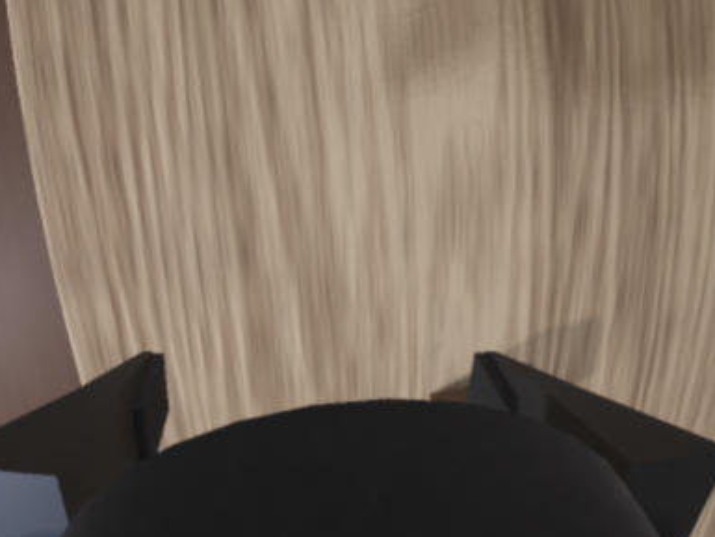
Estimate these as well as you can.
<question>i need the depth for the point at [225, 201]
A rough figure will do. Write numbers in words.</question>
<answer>Twenty-four centimetres.</answer>
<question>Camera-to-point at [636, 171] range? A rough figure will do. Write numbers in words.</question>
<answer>Twenty-six centimetres.</answer>
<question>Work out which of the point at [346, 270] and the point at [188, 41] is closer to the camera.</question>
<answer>The point at [188, 41].</answer>
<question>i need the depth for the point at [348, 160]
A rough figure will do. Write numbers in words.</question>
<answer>Twenty-four centimetres.</answer>
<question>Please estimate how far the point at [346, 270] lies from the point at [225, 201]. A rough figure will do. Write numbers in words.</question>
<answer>Six centimetres.</answer>
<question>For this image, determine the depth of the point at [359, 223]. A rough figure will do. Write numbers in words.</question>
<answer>Twenty-five centimetres.</answer>
